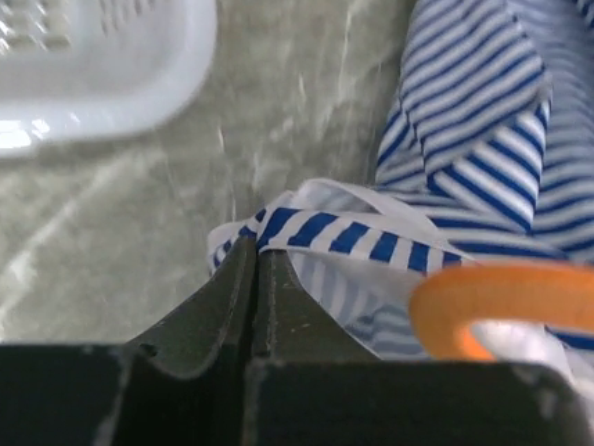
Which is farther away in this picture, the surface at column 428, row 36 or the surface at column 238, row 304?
The surface at column 428, row 36.
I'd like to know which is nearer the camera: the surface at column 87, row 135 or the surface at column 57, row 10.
The surface at column 87, row 135.
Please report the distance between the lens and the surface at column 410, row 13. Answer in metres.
0.337 metres.
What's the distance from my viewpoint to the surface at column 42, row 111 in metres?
0.168 metres.
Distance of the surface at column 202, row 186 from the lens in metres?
0.298 metres.
